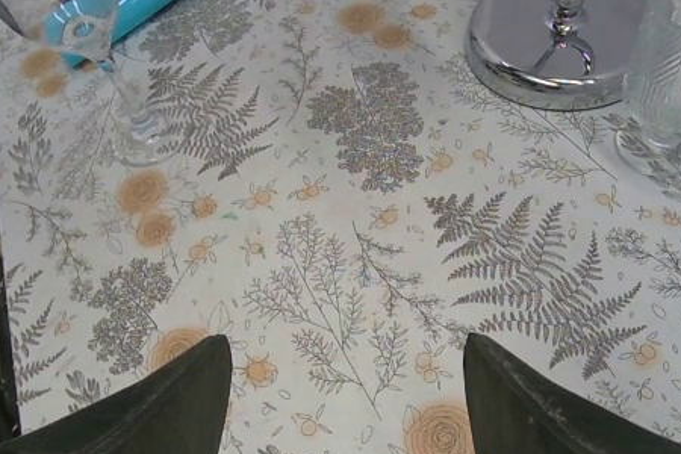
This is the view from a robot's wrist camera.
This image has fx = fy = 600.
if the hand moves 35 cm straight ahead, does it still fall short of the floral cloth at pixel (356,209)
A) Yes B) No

B

